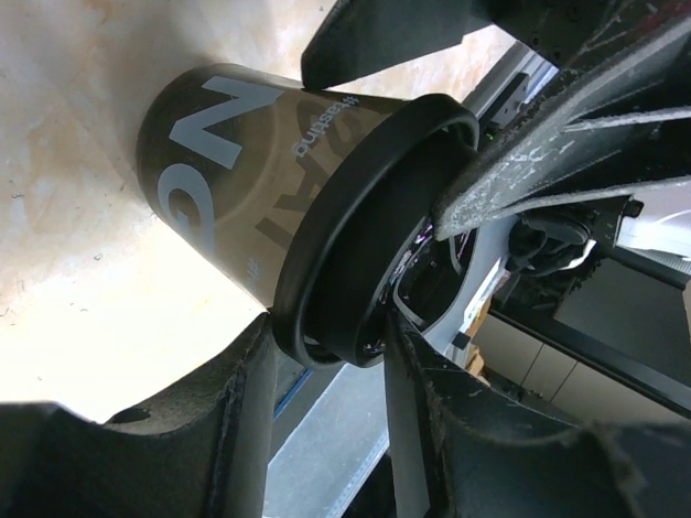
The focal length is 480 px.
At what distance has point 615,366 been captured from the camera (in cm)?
388.6

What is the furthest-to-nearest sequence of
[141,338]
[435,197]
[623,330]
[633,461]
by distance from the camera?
[623,330] → [141,338] → [435,197] → [633,461]

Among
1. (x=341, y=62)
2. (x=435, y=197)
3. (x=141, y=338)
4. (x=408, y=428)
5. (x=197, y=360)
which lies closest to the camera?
(x=408, y=428)

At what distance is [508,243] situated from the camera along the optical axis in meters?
0.853

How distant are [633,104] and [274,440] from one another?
35.4cm

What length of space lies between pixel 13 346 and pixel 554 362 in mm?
4398

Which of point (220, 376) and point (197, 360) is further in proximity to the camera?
point (197, 360)

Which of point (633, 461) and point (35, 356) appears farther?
point (35, 356)

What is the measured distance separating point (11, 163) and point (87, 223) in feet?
0.112

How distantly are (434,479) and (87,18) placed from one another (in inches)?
5.85

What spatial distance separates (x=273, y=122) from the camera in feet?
0.438

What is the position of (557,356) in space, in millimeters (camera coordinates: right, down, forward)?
(1768, 818, 4041)

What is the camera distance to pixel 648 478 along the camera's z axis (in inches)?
1.23

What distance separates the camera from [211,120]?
14.6 cm

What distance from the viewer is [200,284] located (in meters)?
0.230

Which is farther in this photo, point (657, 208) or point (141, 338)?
point (657, 208)

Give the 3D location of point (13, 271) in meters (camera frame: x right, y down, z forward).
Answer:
(-0.108, 0.004, 0.149)

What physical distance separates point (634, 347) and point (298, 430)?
4371mm

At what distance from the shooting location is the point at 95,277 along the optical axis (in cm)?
17.6

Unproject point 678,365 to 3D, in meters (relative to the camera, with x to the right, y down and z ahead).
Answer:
(2.628, 0.841, 3.828)

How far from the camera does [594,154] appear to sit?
128 mm

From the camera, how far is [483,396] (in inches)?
3.28

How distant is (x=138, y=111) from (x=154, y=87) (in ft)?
0.033
